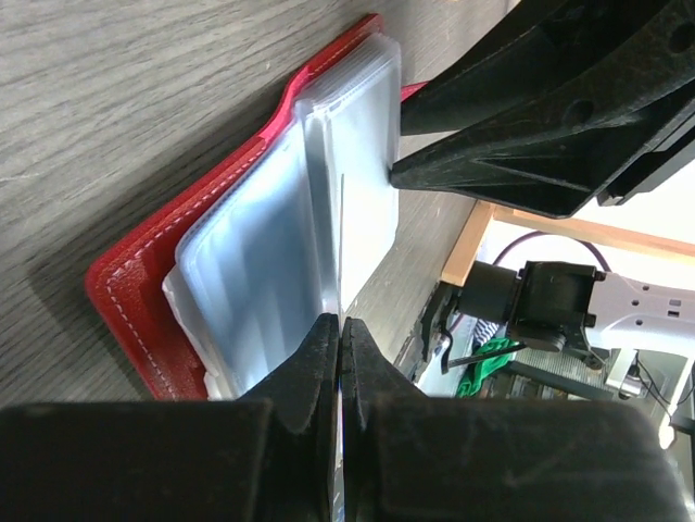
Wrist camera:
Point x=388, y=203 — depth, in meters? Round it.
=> 0.21 meters
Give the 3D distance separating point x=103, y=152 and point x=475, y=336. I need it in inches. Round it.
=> 25 inches
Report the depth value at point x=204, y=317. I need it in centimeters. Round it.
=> 11 centimeters
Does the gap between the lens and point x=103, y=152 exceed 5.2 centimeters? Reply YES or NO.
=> YES
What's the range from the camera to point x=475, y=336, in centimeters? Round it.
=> 67 centimeters
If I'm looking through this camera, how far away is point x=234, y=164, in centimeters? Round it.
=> 12 centimeters
